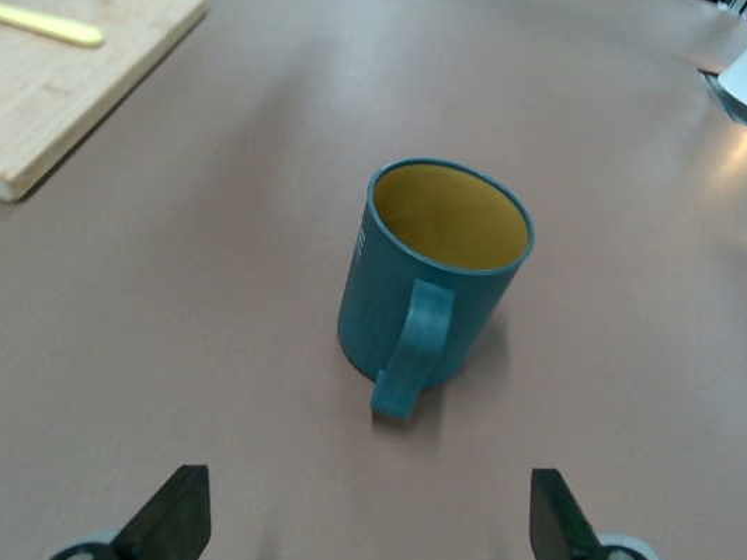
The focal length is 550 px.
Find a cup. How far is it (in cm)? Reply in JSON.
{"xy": [433, 282], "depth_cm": 22.5}
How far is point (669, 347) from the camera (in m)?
0.365
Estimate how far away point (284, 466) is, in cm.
24.0
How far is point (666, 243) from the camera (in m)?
0.460
